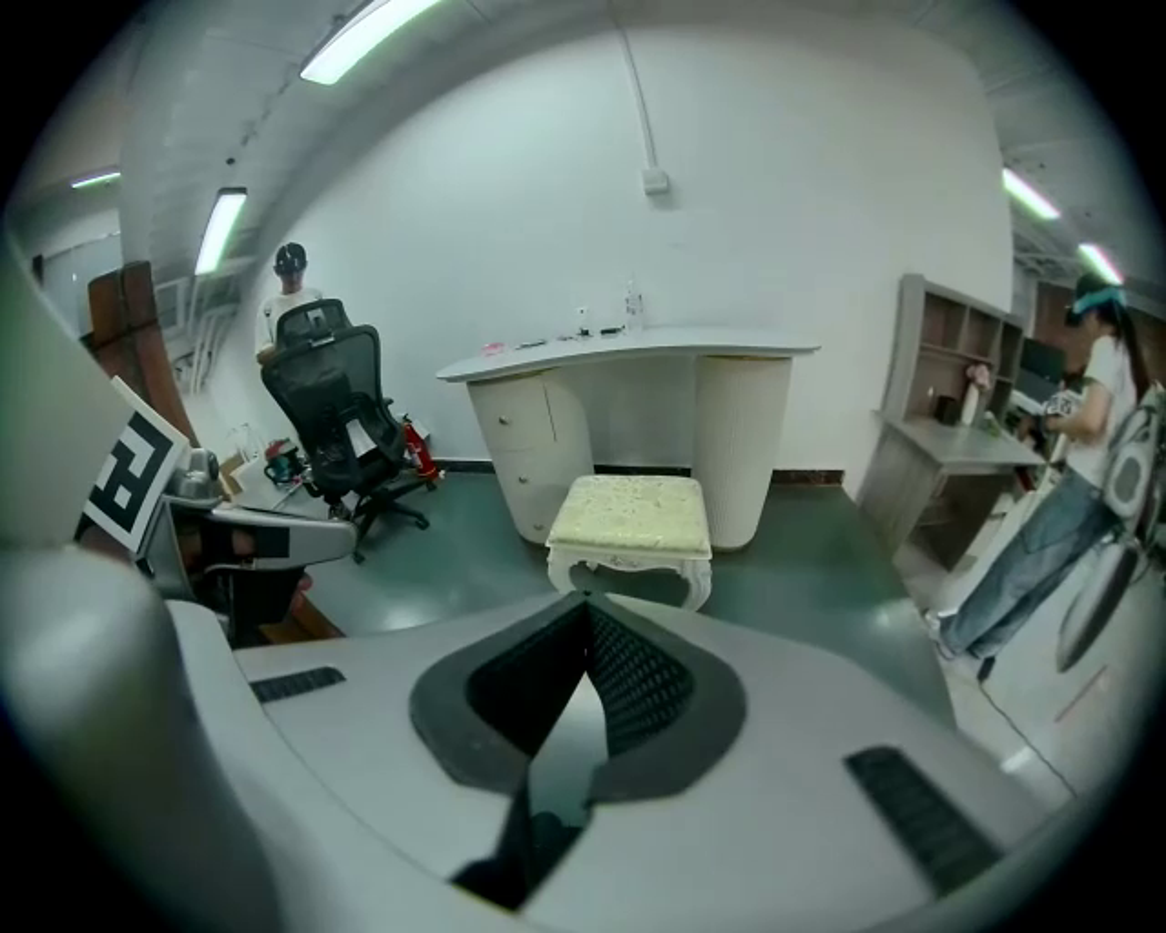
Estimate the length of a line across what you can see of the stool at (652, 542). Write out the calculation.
Real size ≈ 33.8 cm
Edge pixels: (547, 540), (709, 544)
Size in pixels = √((709 - 547)² + (544 - 540)²) = 162 px
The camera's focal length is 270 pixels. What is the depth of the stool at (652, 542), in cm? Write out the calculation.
Depth = focal length · real size / size in pixels = 270 · 33.8 / 162 = 56.3 cm
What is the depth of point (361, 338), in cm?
92.6
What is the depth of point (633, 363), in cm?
111.0
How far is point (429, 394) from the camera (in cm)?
143.3
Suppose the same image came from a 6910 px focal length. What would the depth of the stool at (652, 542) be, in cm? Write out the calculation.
Depth = focal length · real size / size in pixels = 6910 · 33.8 / 162 = 1441.7 cm
